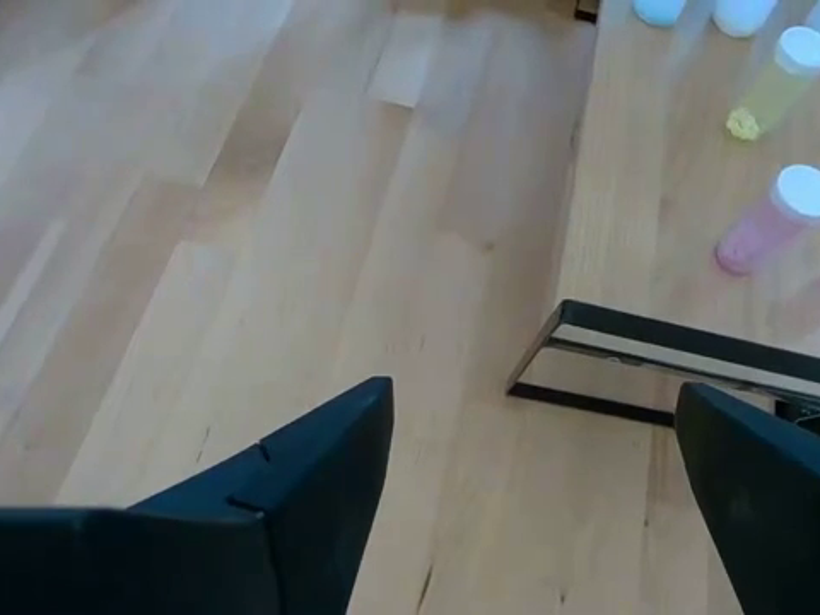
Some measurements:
Operator: Compared with the spot now at the image centre, does the pink bottle at (795, 207) slip out of the picture later or earlier when the camera turns right? Format: JSON
Robot: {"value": "later"}
Operator: If this photo were rotated 180 degrees, would the pink bottle at (795, 207) end up left of centre? Format: JSON
Robot: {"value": "yes"}
Operator: Suppose a haze effect is added that grows stronger toward the bottom of the picture; which of the pink bottle at (795, 207) or the pale yellow bottle at (791, 70) looks hazier? Format: JSON
Robot: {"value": "the pink bottle"}
